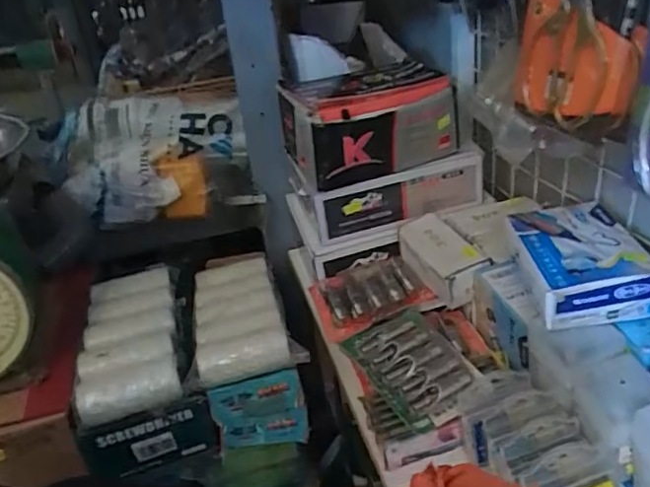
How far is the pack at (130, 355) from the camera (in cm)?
61.4
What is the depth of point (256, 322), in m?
0.63
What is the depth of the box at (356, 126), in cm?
70.2
